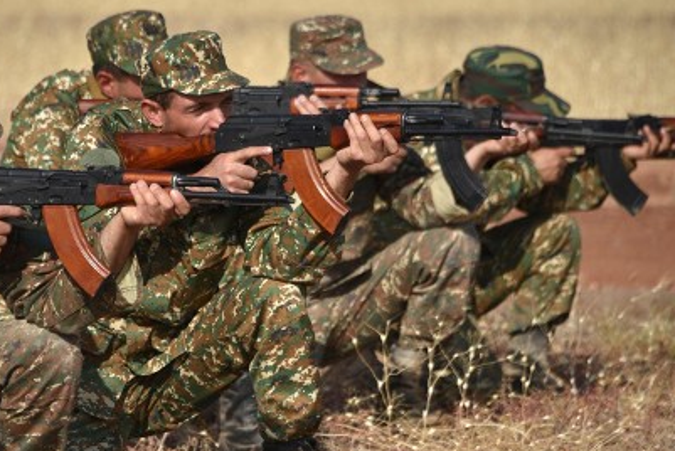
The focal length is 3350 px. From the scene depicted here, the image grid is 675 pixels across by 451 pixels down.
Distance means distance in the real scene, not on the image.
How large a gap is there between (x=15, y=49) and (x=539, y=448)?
1906 cm

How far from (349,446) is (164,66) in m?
2.59

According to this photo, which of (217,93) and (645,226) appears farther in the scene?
(645,226)

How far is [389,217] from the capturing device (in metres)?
16.2

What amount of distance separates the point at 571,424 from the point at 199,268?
9.56 ft

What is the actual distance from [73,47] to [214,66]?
2032 cm

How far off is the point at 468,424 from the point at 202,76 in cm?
250

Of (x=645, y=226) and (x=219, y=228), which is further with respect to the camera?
(x=645, y=226)

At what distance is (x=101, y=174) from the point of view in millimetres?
11676

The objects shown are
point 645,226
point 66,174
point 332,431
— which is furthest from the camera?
point 645,226

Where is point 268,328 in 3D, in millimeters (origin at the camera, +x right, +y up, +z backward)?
(-250, -375, -12147)

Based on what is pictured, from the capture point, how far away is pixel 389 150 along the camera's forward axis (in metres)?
12.7

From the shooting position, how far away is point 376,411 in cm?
1566

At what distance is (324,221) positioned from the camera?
12437mm

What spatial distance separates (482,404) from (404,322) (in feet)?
2.38

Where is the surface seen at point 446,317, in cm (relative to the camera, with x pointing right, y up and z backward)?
(50, -42, -1537)

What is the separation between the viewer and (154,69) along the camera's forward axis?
13.0m

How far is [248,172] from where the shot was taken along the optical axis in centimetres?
1262

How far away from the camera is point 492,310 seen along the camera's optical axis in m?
18.3

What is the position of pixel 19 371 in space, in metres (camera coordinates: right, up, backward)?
(-1.08, -0.50, -11.40)

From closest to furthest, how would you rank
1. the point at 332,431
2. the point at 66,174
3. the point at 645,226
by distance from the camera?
the point at 66,174 < the point at 332,431 < the point at 645,226

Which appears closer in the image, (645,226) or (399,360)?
(399,360)

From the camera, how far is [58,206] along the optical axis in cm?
1166
